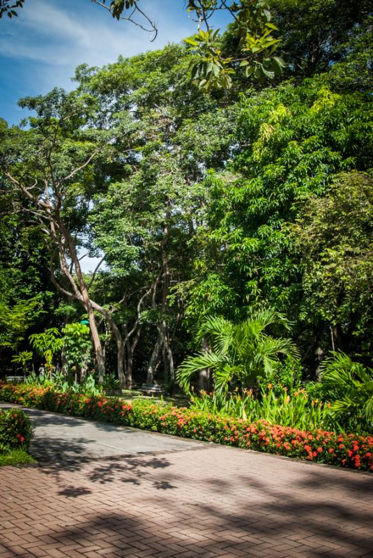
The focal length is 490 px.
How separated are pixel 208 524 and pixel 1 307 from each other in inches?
579

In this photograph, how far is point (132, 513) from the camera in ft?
17.0

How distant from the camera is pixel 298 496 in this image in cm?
604

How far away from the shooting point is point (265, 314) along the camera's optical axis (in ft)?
37.6

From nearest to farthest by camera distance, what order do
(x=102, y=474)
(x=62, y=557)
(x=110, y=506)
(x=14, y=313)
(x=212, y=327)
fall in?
1. (x=62, y=557)
2. (x=110, y=506)
3. (x=102, y=474)
4. (x=212, y=327)
5. (x=14, y=313)

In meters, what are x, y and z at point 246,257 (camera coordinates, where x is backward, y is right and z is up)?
(-13.25, 1.63, 0.58)

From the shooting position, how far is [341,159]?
12.8m

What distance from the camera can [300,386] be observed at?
11.3 m

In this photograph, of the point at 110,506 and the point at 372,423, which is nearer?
the point at 110,506

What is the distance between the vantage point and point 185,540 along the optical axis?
14.5 ft

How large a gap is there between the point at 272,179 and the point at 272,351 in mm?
4857

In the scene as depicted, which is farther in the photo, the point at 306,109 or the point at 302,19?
the point at 302,19

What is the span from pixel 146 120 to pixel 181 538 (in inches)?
744

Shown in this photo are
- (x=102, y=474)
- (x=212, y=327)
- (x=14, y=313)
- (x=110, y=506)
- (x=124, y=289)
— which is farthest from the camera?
(x=124, y=289)

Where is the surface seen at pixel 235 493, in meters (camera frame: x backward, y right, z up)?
(-6.14, 0.62, -2.70)

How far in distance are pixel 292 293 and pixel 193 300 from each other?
3803mm

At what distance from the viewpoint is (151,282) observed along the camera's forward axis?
25.7 metres

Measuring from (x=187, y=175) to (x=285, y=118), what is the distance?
7183 millimetres

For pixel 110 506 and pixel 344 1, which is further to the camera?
pixel 344 1

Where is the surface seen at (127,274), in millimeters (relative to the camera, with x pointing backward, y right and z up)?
(-19688, -2394, 183)

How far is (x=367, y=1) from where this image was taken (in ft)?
62.3

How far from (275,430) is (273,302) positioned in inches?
171

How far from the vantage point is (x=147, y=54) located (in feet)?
76.0
